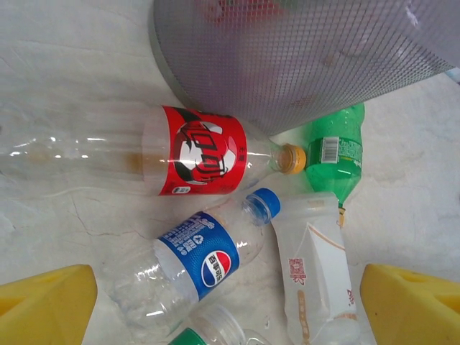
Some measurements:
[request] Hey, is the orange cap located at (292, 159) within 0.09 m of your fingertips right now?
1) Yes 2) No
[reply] 2
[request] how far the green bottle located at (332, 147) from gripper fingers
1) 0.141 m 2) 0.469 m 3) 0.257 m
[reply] 3
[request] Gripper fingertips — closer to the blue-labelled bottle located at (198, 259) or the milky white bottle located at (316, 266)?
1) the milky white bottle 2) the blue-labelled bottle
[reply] 2
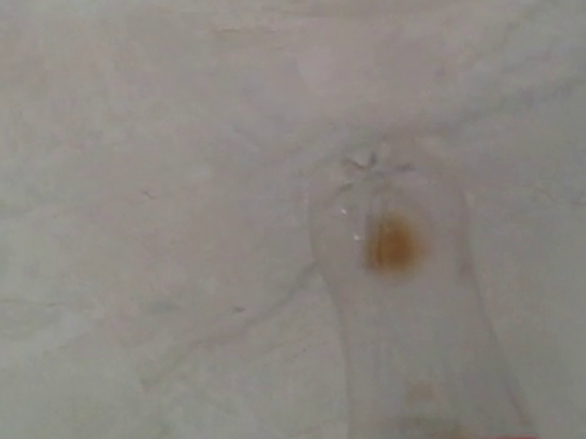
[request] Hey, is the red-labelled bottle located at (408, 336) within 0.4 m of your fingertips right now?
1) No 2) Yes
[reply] 2
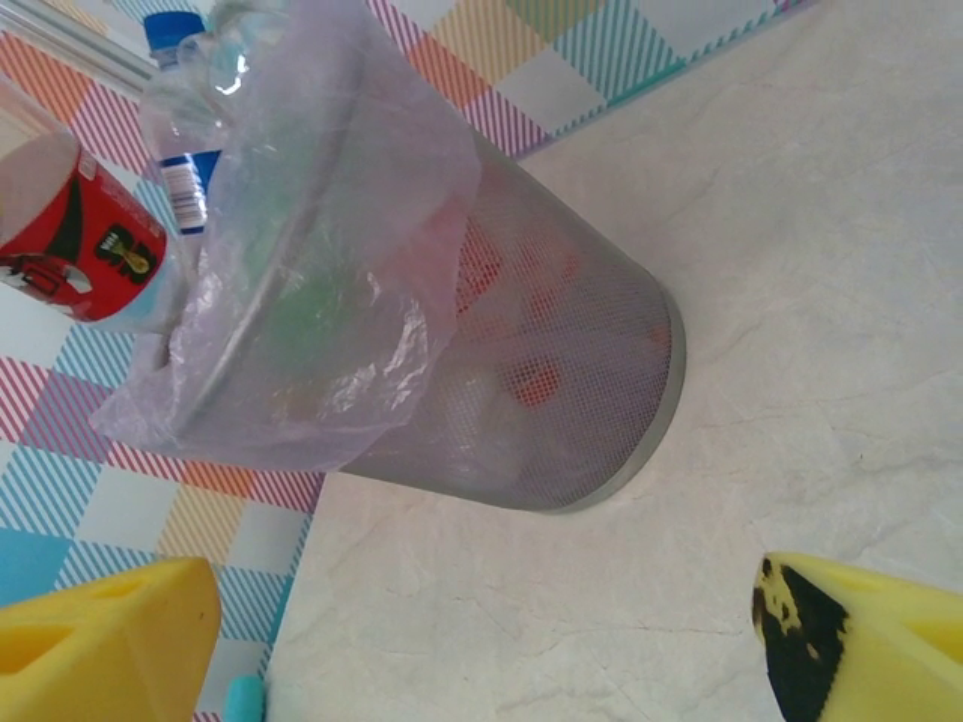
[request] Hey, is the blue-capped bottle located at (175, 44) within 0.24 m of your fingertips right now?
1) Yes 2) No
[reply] 2
